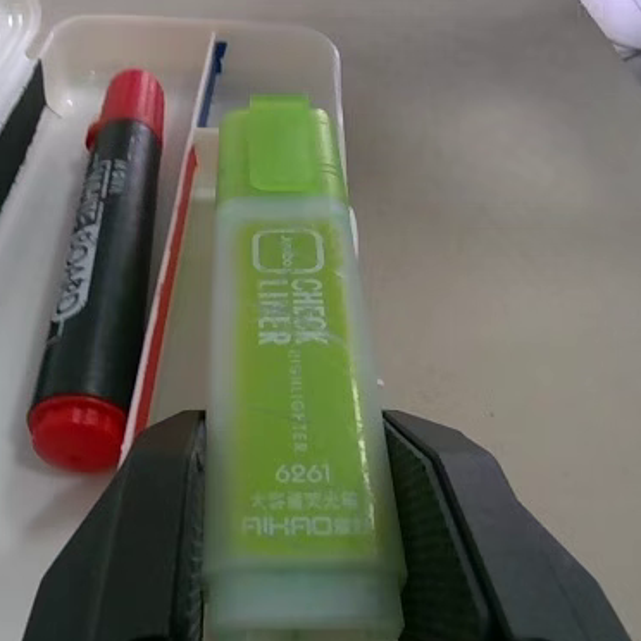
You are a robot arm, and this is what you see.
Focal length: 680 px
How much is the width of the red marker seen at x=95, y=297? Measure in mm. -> approximately 17 mm
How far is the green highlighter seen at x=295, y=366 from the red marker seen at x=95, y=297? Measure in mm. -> approximately 57 mm
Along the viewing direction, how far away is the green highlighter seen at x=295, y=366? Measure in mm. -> approximately 94 mm
